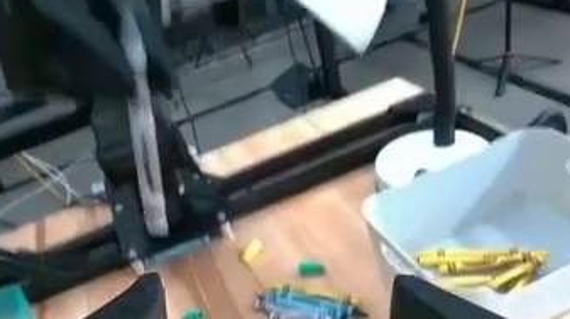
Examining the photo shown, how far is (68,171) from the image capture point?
2779 mm

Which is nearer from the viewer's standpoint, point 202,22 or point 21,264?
point 202,22

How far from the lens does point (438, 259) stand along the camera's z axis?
500 millimetres

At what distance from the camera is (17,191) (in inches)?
107.31

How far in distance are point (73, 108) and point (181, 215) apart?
422mm

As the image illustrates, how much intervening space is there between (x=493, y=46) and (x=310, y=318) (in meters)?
2.732

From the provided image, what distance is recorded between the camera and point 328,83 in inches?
112.21

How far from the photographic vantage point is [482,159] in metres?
0.516

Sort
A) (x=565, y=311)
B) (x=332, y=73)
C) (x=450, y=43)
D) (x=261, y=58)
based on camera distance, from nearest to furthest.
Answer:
(x=565, y=311), (x=450, y=43), (x=332, y=73), (x=261, y=58)

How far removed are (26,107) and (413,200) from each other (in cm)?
71.7

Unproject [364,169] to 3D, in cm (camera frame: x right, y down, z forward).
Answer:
(9.4, 1.3, 67.2)

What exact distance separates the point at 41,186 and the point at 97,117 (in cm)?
241.7

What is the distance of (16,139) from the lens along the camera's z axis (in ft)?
2.967

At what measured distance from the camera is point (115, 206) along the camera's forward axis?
66.7cm

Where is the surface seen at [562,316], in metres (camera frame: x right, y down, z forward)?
(0.214, 0.123, 0.436)

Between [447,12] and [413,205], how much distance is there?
0.201 metres

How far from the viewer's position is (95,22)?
0.660ft

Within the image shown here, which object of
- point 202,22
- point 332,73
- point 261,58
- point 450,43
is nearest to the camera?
point 202,22

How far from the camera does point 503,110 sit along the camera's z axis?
2.374m

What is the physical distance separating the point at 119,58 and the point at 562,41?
3028 mm

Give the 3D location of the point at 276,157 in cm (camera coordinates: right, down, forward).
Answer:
(-1.2, -0.1, 70.9)

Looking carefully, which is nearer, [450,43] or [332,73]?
[450,43]

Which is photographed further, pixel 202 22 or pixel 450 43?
pixel 450 43
